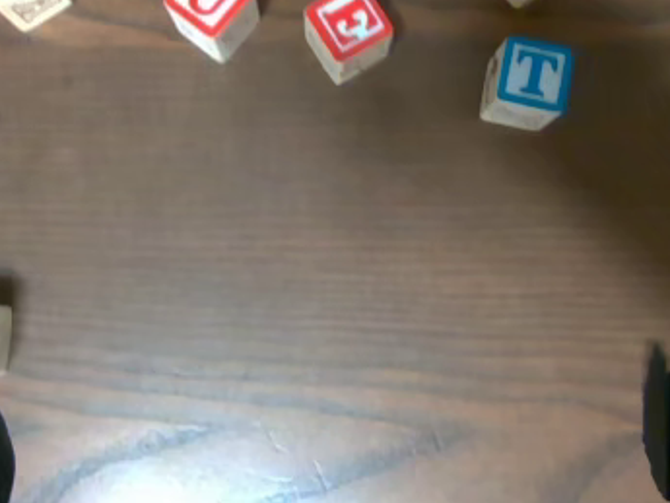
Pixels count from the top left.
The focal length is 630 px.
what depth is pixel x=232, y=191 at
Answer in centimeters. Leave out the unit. 29.5
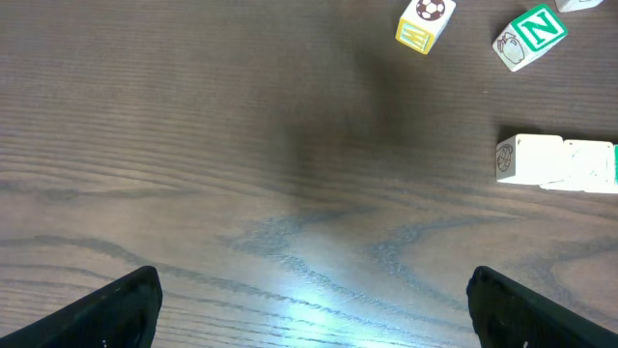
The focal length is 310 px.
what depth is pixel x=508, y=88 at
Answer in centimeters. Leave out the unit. 24.6
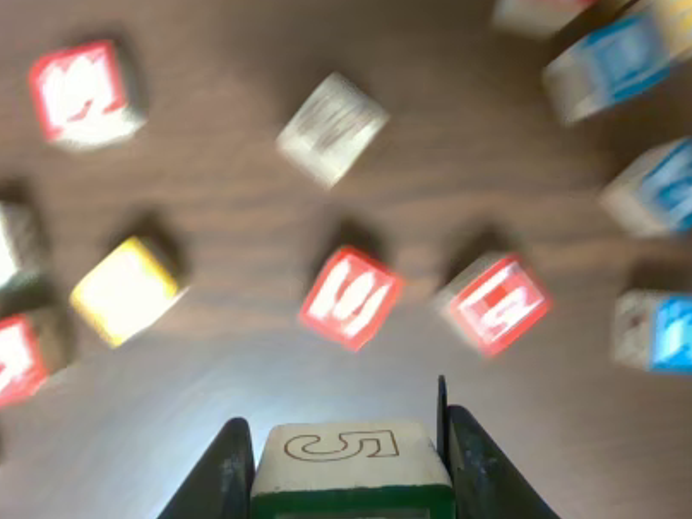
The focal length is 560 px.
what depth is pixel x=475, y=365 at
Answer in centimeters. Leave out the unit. 26.6
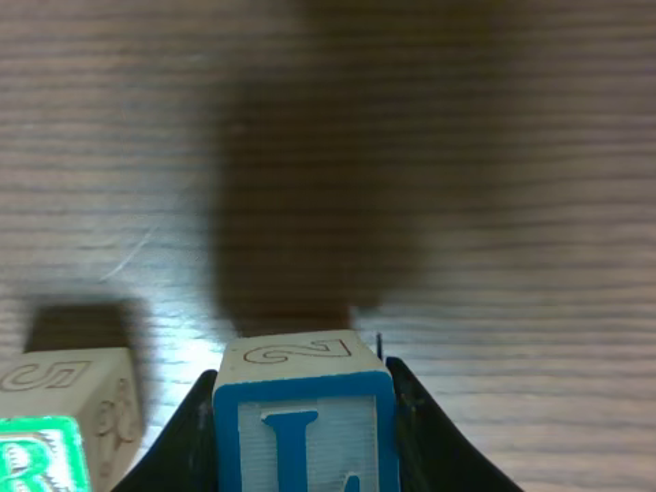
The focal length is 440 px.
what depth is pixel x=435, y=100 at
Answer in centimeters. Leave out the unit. 10.5
